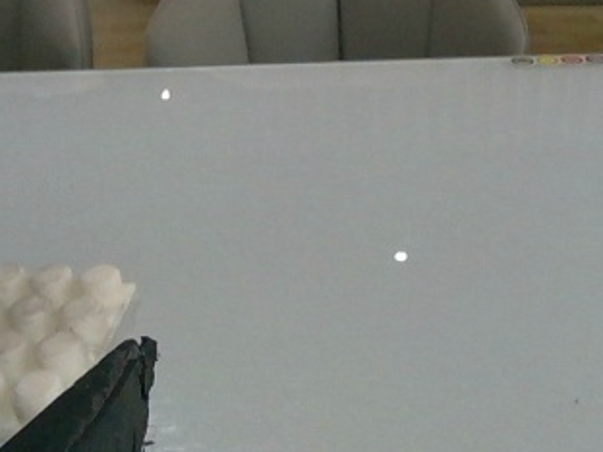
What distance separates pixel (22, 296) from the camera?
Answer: 20.1 inches
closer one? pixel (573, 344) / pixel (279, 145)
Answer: pixel (573, 344)
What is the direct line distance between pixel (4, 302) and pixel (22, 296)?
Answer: 0.4 inches
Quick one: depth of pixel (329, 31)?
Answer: 40.8 inches
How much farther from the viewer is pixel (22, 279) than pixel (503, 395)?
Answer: 3.0 inches
